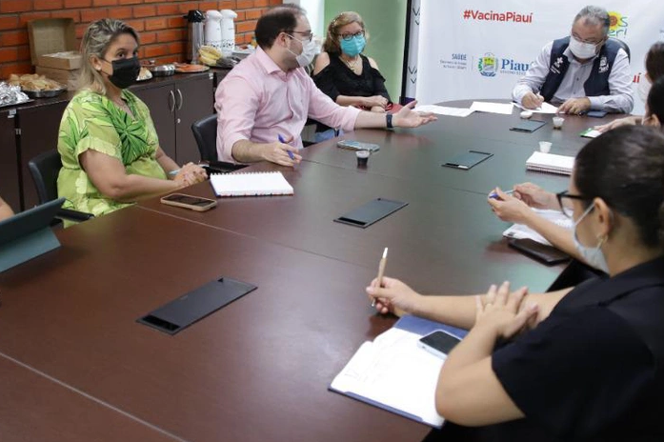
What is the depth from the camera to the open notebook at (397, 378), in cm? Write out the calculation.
Edges: (329, 384), (443, 422)
True size across the line of sight ≈ 24.0 cm
Size in pixels = sqrt((443 - 329)^2 + (422 - 384)^2) = 120 px
Focal length ≈ 740 px
Distance = focal length * true size / size in pixels = 740 * 24.0 / 120 = 148.0 cm
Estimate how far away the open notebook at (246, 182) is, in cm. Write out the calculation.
Edges: (211, 186), (290, 183)
True size across the line of sight ≈ 28.8 cm
Size in pixels = sqrt((290 - 211)^2 + (186 - 183)^2) = 79 px
Distance = focal length * true size / size in pixels = 740 * 28.8 / 79 = 269.8 cm
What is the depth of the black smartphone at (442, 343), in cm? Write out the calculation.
Edges: (422, 336), (452, 350)
True size across the line of sight ≈ 7.0 cm
Size in pixels = sqrt((452 - 422)^2 + (350 - 336)^2) = 33 px
Distance = focal length * true size / size in pixels = 740 * 7.0 / 33 = 157.0 cm
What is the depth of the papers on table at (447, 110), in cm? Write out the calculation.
Edges: (415, 107), (471, 113)
True size across the line of sight ≈ 32.3 cm
Size in pixels = sqrt((471 - 415)^2 + (113 - 107)^2) = 56 px
Distance = focal length * true size / size in pixels = 740 * 32.3 / 56 = 426.8 cm
